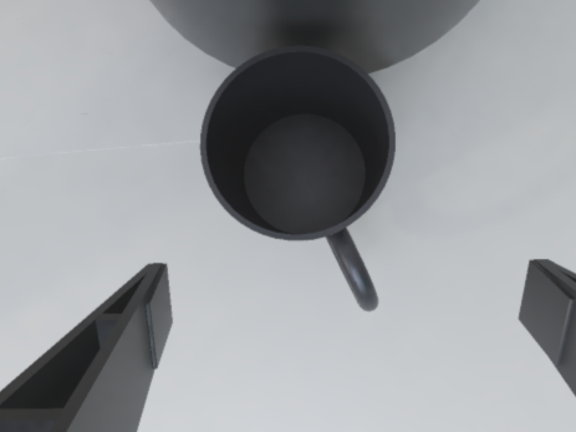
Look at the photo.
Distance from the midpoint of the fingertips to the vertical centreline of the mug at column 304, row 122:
5.7cm
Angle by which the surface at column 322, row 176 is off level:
0°
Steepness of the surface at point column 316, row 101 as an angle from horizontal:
88°
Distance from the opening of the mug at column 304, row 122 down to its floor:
9.6cm
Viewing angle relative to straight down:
5°
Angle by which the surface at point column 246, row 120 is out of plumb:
2°
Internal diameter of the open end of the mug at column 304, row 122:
7.7cm
